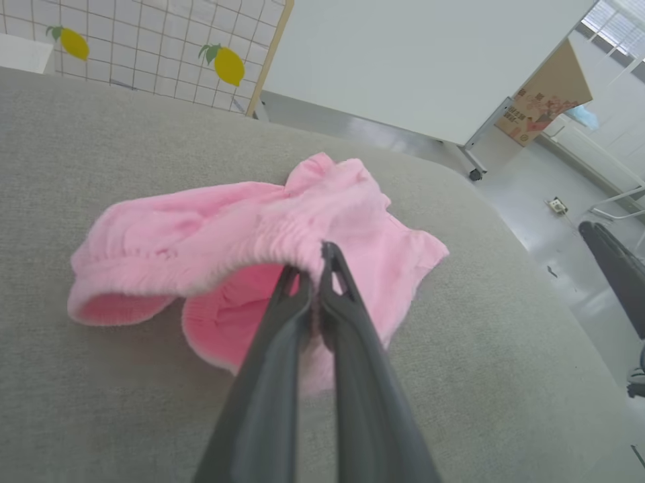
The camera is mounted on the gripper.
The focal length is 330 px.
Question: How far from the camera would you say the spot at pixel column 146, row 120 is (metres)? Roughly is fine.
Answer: 0.31m or so.

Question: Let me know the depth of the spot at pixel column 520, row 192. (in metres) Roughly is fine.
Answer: I'd estimate 1.87m.

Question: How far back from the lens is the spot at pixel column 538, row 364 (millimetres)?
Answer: Close to 388mm.

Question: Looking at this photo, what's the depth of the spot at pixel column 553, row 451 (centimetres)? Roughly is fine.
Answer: It's about 32cm away.

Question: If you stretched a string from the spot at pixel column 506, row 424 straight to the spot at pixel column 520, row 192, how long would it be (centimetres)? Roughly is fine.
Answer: approx 187cm

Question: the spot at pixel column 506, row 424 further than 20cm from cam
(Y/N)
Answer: Y.

